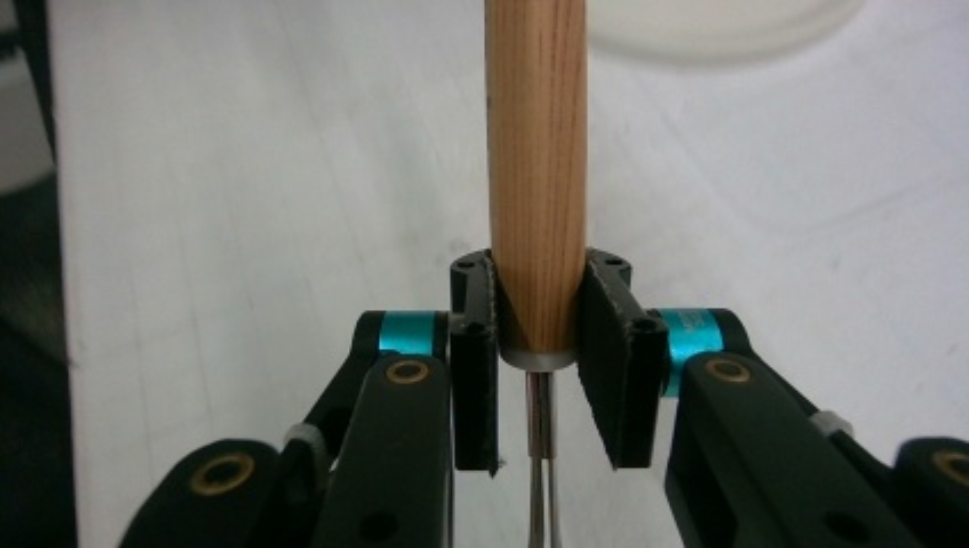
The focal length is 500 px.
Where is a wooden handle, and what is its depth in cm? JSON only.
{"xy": [533, 28], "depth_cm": 7.9}
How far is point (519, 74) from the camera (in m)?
0.080
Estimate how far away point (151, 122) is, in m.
0.246
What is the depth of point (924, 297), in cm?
18.7
